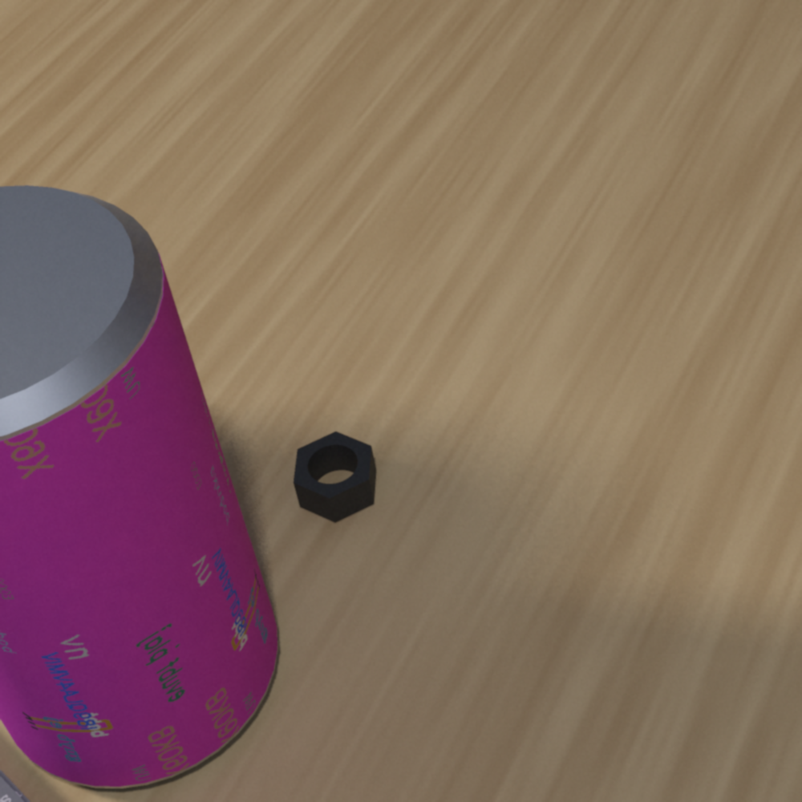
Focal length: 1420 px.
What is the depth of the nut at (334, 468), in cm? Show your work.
Actual span ≈ 2.4 cm
Edge pixels: (334, 431), (334, 522)
Apparent span = 522 - 431 = 91 px
Distance from the camera = focal length · actual span / apparent span = 1420 · 2.4 / 91 = 37.5 cm
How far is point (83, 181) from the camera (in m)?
0.470
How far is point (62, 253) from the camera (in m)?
0.252
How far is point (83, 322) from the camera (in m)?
0.239
